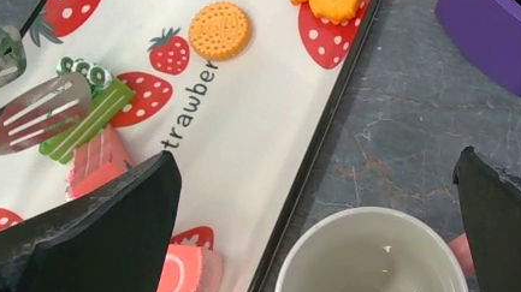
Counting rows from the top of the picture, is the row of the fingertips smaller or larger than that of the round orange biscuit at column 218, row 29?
The row number is larger for the fingertips.
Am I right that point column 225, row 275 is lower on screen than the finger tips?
Yes.
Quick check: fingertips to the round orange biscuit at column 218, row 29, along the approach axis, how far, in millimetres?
The fingertips would draw level with the round orange biscuit at column 218, row 29 after a forward move of 211 millimetres.
